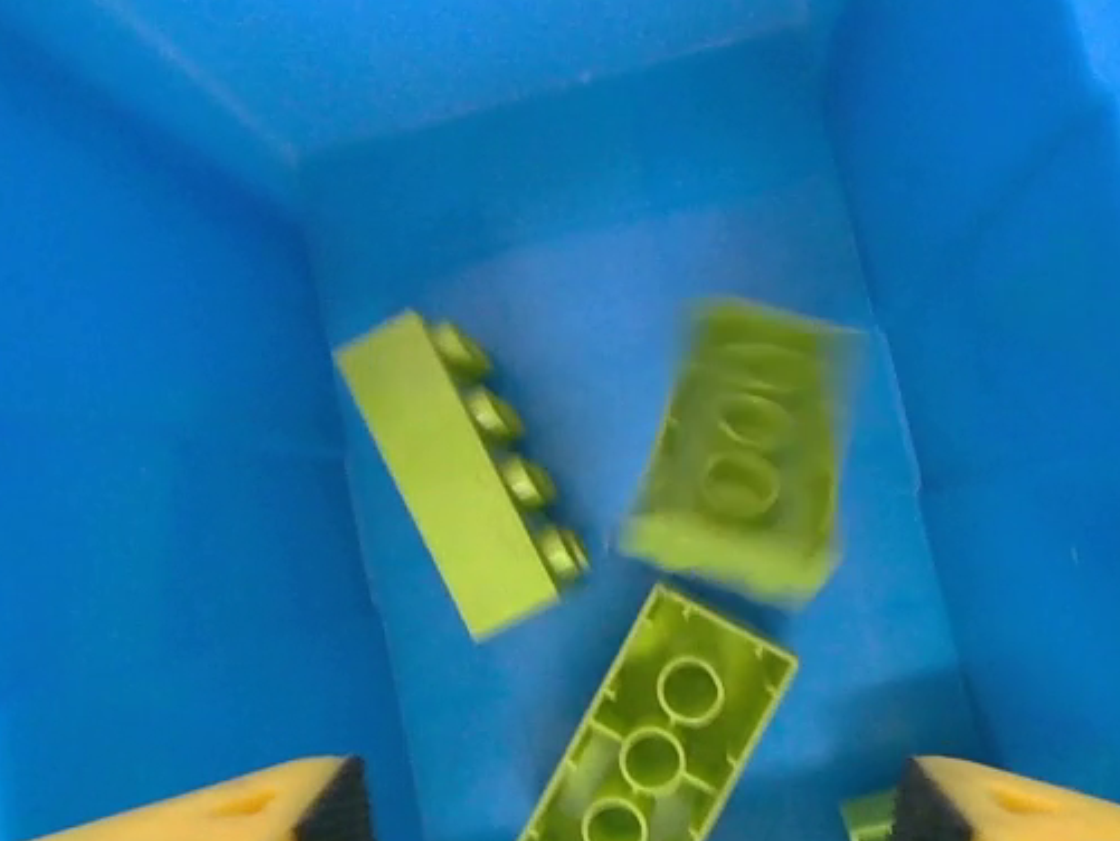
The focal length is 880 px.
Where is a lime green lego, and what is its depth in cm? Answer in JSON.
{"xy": [691, 690], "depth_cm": 17.5}
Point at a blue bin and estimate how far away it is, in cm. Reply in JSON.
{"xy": [1038, 162], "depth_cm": 10.7}
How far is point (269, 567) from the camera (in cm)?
16.1
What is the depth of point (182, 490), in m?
0.141
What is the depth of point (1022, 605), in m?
0.146
